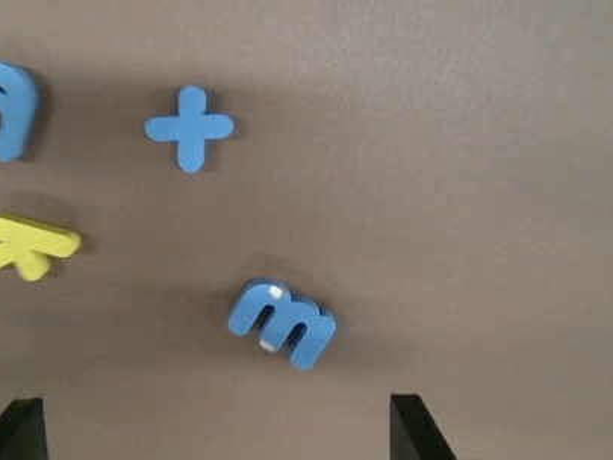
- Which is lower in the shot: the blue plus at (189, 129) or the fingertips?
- the fingertips
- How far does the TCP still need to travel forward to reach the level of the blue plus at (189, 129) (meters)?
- 0.050 meters
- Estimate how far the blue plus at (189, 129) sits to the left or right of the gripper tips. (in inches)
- left 0.5 inches
